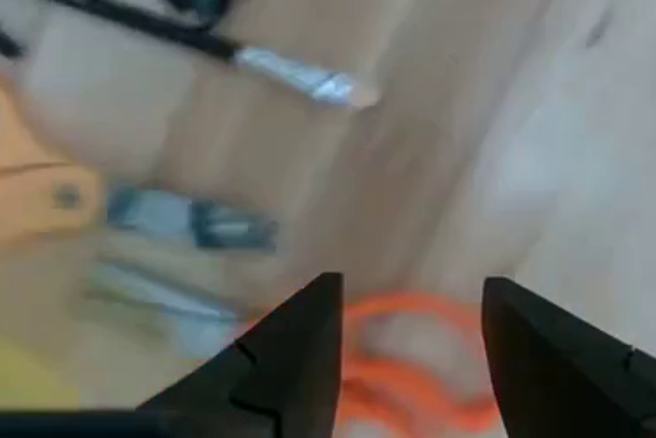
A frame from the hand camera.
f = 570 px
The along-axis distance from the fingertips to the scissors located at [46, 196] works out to 5.5 centimeters.
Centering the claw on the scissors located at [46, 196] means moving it 10.0 centimeters left and 0.1 centimeters up.
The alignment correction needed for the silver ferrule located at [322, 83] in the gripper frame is 2.2 centimeters left and 3.0 centimeters up.
